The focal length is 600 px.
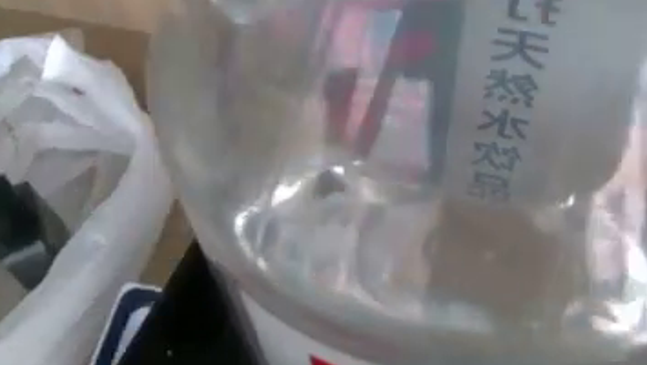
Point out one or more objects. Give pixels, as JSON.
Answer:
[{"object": "bottle", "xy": [520, 137]}]

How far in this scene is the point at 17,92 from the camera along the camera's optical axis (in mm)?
512

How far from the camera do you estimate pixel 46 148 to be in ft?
1.78

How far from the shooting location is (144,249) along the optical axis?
483 millimetres

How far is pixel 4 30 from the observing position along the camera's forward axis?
694 millimetres

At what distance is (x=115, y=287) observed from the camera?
1.515 ft

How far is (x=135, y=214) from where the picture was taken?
46.7cm

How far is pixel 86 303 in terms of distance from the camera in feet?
1.44

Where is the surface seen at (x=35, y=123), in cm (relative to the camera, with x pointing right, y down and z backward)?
(-24.6, -5.1, -53.3)

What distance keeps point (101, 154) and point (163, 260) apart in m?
0.11

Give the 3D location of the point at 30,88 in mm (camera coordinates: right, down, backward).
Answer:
(-242, -78, -515)

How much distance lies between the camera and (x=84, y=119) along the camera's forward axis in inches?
20.66
